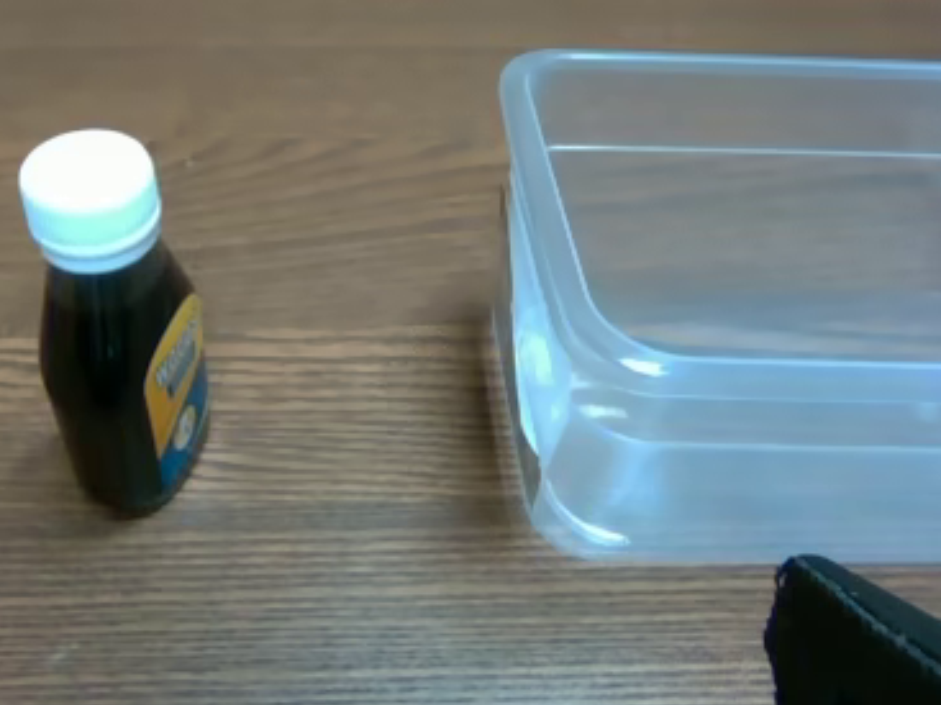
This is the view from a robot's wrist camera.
[request] Planning a pinch grasp: is the white cap near column 91, row 196 narrower than the 0.52 inches finger gap?
[reply] No
[request] What is the distance between the camera and the white cap near column 91, row 196? A rough figure will do.
[reply] 7 inches
